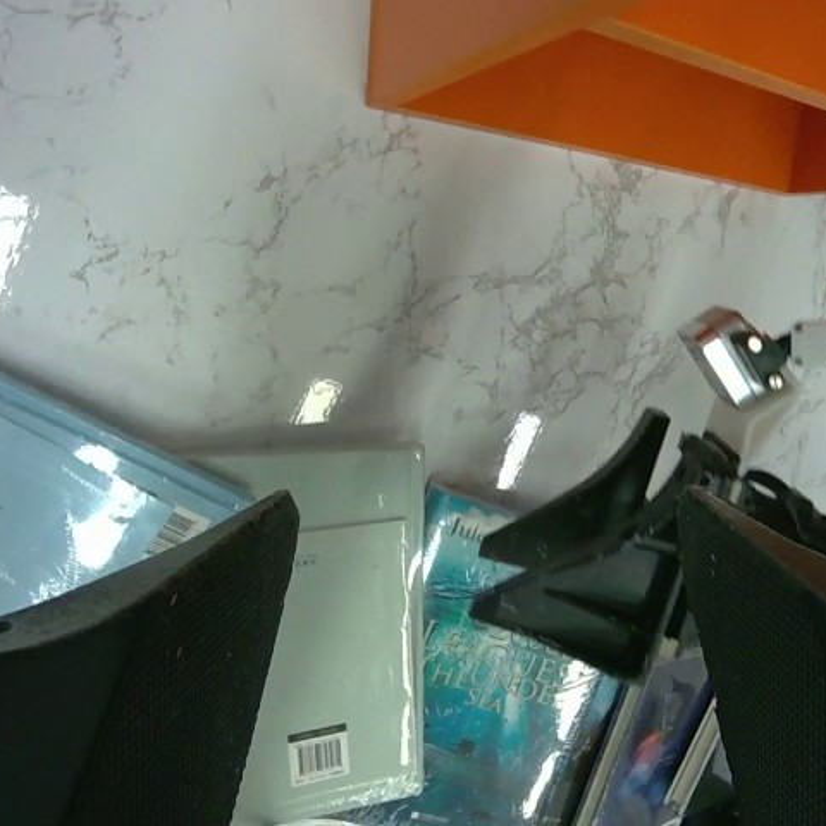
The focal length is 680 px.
Straight-line distance, gripper fingertips to the dark blue book @ (517, 713) in m? Return JSON. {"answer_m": 0.336}
Say whether the light blue book @ (50, 499) is less than 0.6 meters from the pincer tips. Return JSON. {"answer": true}
